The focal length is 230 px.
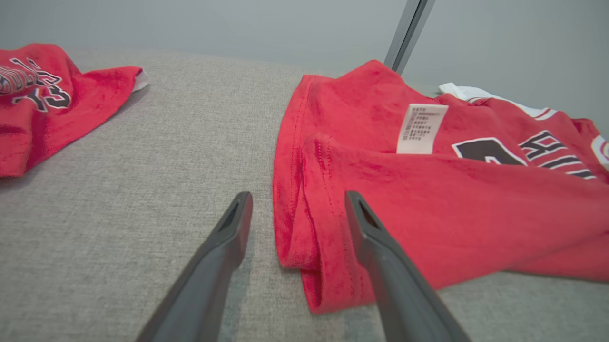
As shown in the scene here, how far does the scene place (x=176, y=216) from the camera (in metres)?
0.120

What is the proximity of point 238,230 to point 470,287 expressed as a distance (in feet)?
0.401

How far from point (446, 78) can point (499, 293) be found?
684 millimetres

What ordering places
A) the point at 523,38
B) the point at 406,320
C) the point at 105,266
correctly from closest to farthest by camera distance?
the point at 406,320 < the point at 105,266 < the point at 523,38

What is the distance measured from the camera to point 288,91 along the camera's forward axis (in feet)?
0.773

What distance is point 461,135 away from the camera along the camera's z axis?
0.641 ft

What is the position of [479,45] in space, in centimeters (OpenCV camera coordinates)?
(44.7, -35.2, 57.9)

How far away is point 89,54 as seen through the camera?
0.846 feet

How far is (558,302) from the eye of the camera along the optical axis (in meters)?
0.121

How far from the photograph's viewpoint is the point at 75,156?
0.137 m

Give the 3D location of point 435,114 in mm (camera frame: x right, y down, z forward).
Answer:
(83, -43, 147)

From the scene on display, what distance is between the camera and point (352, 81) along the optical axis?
0.721 ft

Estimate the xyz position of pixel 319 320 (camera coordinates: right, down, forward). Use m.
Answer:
(0.006, 0.060, 0.100)

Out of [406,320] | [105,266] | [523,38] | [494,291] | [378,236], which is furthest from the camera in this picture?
[523,38]

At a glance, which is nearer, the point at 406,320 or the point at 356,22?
the point at 406,320

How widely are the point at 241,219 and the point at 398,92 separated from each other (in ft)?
0.672

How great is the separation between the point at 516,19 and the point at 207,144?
0.784 meters

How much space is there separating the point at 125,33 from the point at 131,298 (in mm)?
641

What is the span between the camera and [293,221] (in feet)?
0.393

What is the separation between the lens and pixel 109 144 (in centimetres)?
14.8

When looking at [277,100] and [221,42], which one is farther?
[221,42]

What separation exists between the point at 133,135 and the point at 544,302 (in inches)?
10.55

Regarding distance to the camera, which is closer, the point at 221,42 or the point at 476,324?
the point at 476,324
